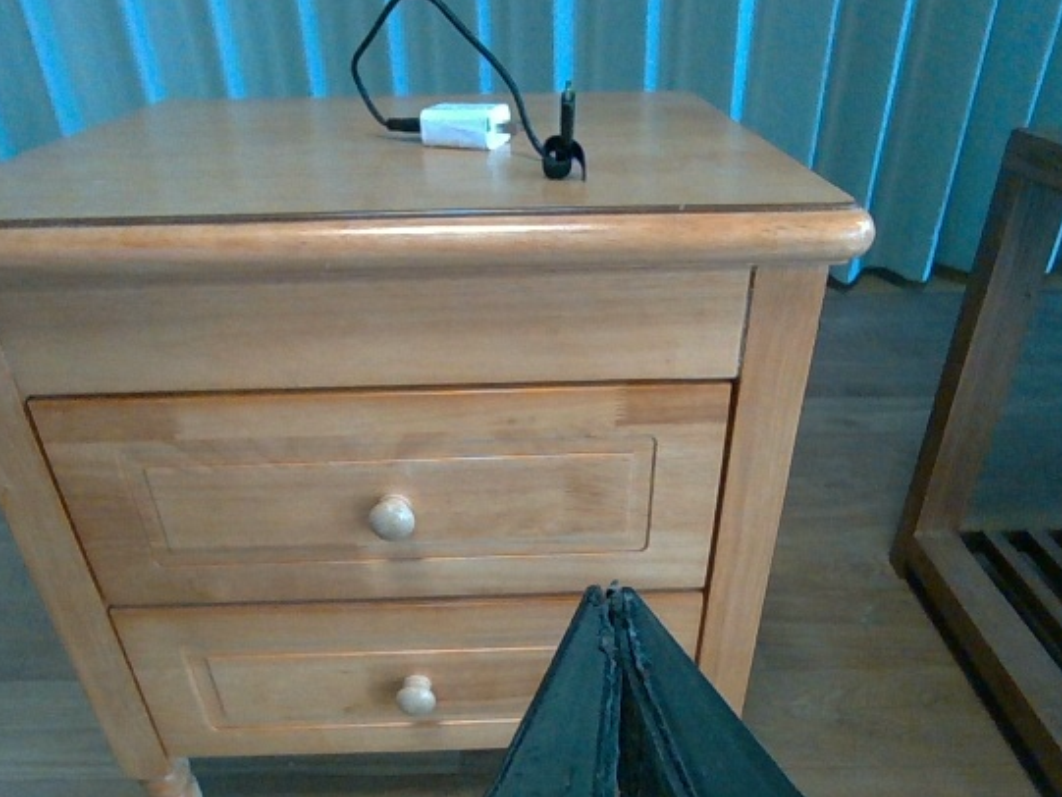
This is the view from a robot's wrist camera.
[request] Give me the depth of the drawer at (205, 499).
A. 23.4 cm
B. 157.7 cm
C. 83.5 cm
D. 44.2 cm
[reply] D. 44.2 cm
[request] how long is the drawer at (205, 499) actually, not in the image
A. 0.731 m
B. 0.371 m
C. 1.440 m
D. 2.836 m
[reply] B. 0.371 m
